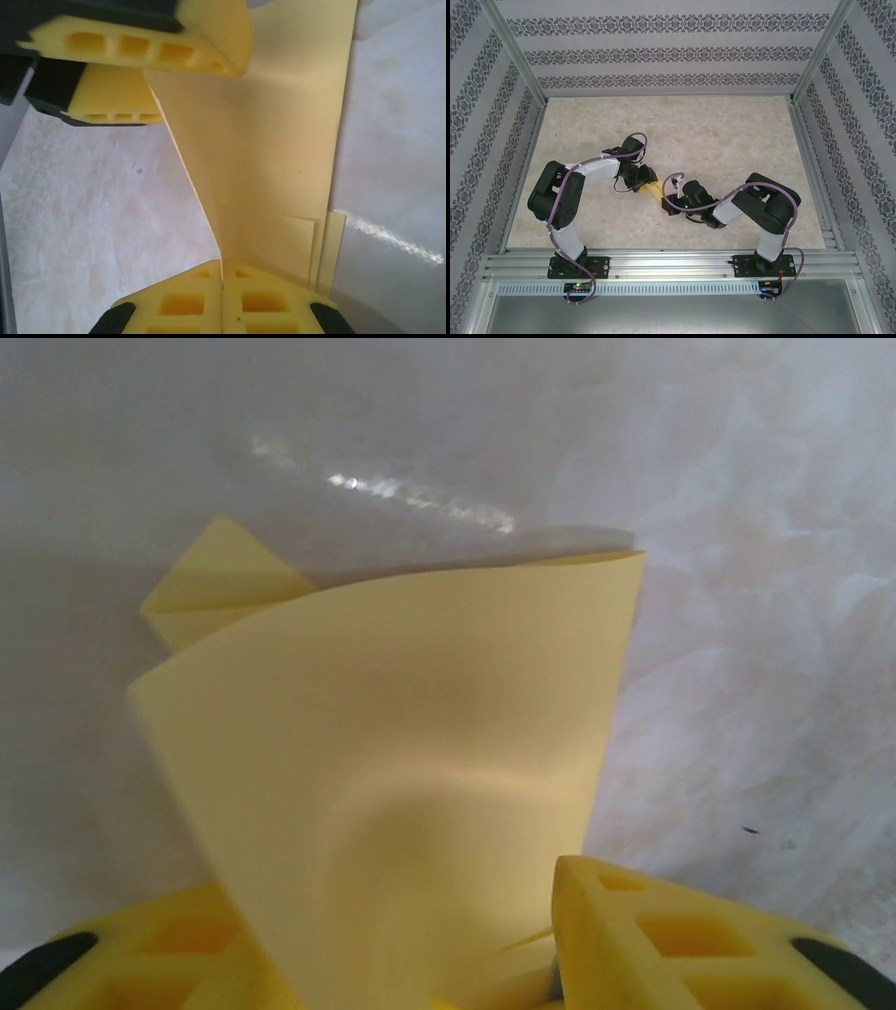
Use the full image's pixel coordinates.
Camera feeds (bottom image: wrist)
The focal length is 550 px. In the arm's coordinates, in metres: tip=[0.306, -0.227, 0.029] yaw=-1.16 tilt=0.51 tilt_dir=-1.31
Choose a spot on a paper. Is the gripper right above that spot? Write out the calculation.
Paper: pixel (422, 730)
Spot straight below the gripper: (420, 845)
Gap right in the image ≈ 0.002 m
Gap up in the image ≈ 0.024 m
Image right, in the arm's axes = (cos(yaw), sin(yaw)) = (cos(-1.16), sin(-1.16)) = (0.399, -0.917)
Image up, in the arm's axes = (-sin(yaw), cos(yaw)) = (0.917, 0.399)
Move = gap right × image right + gap up × image up = 0.002 × (0.399, -0.917) + 0.024 × (0.917, 0.399) = (0.023, 0.008) m
Target = tip + move = (0.306, -0.227) + (0.023, 0.008) = (0.329, -0.219) m
Distance to move = √(0.023² + 0.008²) = 0.024 m
Lined up (within 0.02 m)? 0.024 ≥ 0.02, so no
